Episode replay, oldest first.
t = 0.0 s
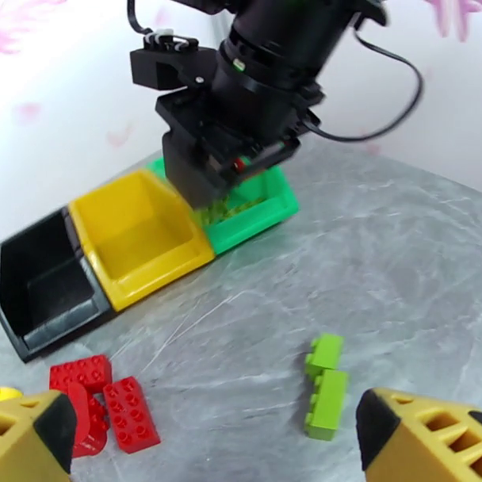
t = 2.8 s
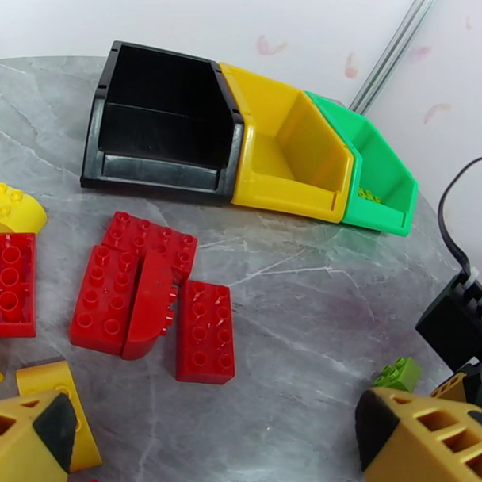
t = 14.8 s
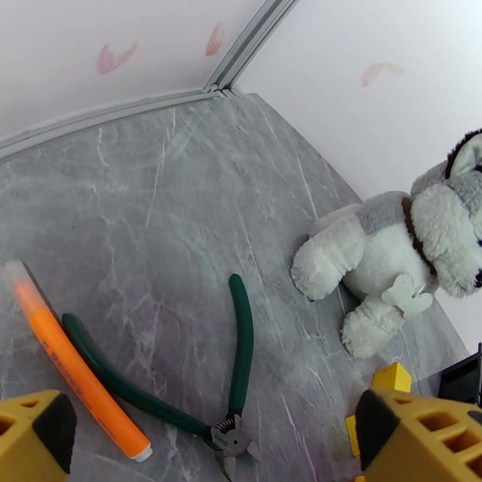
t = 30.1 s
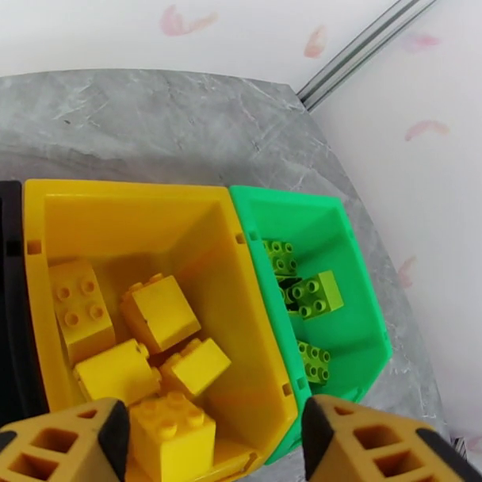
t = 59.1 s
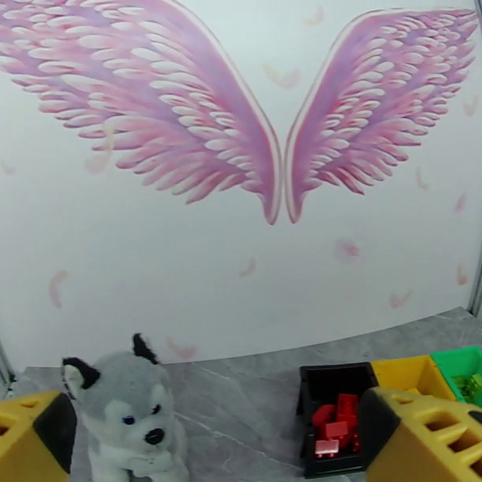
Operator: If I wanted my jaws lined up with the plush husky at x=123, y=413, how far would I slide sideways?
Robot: 0.093 metres left
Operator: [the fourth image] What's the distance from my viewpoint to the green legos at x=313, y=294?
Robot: ~0.253 metres
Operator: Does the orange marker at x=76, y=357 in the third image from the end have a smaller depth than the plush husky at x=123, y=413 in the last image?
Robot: yes
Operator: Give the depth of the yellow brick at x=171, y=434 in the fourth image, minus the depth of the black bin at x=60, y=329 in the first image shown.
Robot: -0.176 metres
